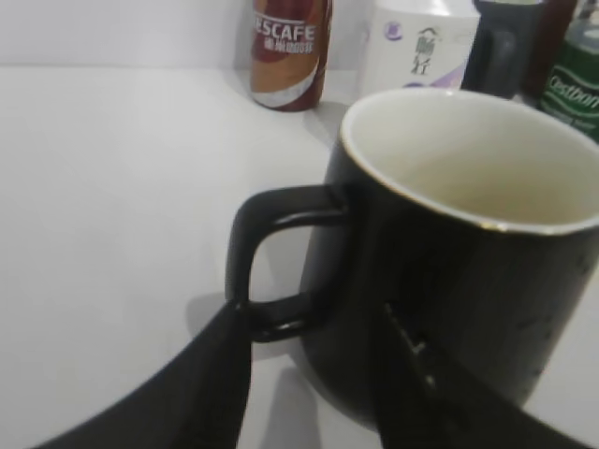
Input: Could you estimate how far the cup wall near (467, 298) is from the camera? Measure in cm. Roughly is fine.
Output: 11
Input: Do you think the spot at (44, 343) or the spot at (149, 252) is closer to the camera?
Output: spot at (44, 343)
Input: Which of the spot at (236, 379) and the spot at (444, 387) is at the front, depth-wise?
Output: spot at (444, 387)
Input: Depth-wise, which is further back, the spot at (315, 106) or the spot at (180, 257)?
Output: spot at (315, 106)
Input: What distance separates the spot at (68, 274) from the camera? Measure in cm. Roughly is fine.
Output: 19
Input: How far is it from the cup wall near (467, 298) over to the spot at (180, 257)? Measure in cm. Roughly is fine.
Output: 13
